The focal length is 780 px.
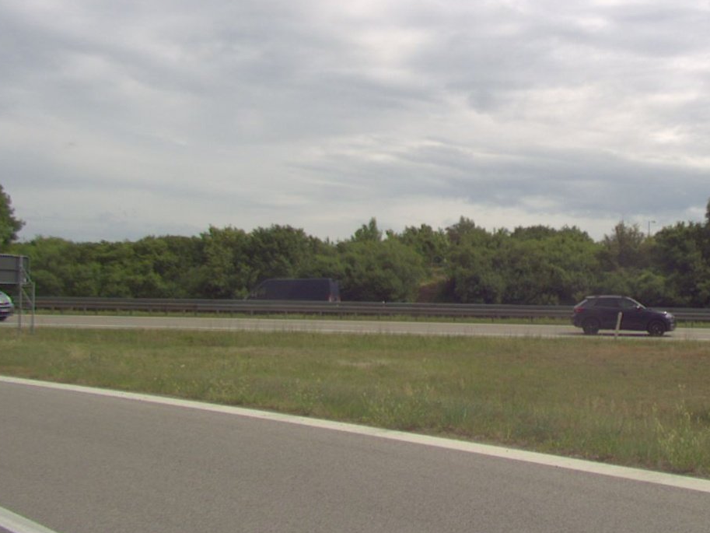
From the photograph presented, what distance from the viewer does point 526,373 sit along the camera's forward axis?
65.6 ft

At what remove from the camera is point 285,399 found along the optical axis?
38.0ft

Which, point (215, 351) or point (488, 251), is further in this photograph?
point (488, 251)

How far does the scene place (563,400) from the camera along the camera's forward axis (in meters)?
16.0

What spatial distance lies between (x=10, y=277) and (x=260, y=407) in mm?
22508

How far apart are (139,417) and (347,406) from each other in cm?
248

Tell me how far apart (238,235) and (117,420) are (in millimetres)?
60690

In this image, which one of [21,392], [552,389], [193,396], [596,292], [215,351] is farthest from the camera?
[596,292]

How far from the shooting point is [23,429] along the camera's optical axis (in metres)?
9.35

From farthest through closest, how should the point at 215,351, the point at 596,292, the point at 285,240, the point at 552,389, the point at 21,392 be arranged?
the point at 285,240 > the point at 596,292 > the point at 215,351 > the point at 552,389 > the point at 21,392

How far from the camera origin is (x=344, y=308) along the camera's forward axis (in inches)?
1616

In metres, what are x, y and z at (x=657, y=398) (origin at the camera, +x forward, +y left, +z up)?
(16.44, -6.74, -2.88)

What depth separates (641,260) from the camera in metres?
59.8

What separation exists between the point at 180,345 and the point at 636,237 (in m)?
42.9

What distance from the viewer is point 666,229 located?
196 feet

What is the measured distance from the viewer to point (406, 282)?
62237 mm

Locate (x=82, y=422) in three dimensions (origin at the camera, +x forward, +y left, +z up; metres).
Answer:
(9.50, 3.02, -1.73)

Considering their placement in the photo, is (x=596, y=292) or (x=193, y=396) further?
(x=596, y=292)

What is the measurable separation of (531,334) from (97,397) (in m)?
21.2

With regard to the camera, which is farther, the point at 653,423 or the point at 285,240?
the point at 285,240

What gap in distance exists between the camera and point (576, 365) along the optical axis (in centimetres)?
2171

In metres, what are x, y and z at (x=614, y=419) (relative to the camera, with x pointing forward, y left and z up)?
(13.25, -4.61, -2.67)

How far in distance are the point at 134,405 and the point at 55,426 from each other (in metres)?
1.57
